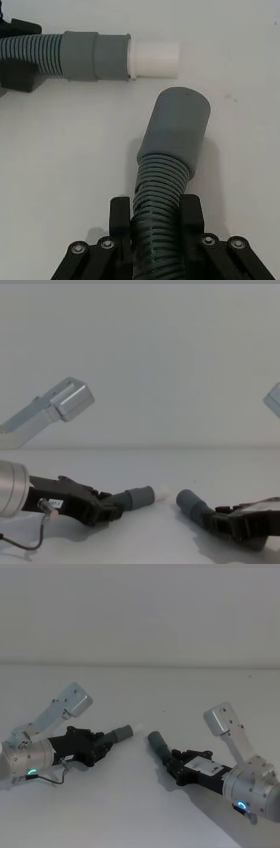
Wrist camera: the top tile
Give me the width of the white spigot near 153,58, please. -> approx. 17 mm
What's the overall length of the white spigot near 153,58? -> approx. 24 mm
